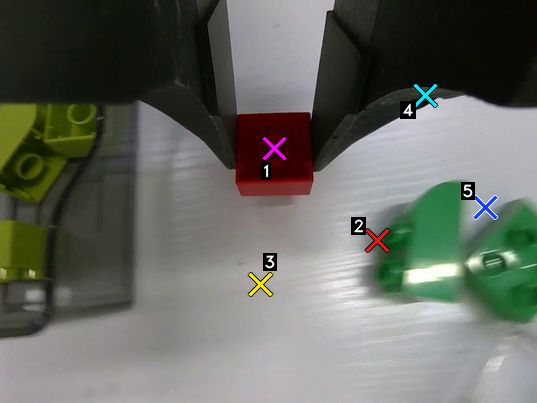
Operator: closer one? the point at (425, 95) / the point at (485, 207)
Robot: point at (425, 95)
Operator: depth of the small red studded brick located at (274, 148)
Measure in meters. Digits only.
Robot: 0.137
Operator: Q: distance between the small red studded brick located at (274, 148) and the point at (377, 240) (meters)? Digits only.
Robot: 0.066
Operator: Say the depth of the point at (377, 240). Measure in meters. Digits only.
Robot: 0.156
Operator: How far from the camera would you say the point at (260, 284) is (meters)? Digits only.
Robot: 0.154
